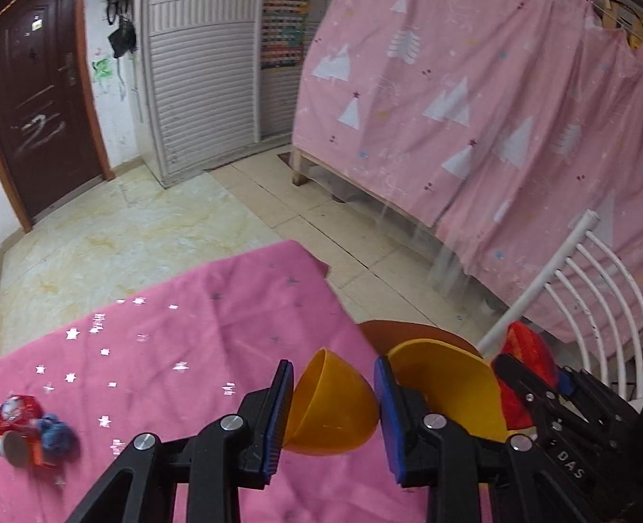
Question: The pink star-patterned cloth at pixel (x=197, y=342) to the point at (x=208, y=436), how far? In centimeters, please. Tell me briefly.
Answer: 19.6 cm

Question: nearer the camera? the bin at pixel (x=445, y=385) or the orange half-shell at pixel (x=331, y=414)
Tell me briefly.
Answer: The orange half-shell is closer to the camera.

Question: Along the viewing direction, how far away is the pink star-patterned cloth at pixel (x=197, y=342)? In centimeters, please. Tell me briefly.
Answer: I'd estimate 23.8 cm.

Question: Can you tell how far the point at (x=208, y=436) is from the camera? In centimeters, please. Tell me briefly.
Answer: 6.2 cm or so.

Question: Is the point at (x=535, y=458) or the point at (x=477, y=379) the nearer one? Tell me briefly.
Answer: The closer one is the point at (x=535, y=458).

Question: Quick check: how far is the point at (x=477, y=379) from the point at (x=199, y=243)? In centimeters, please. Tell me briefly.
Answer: Looks like 135.9 cm.

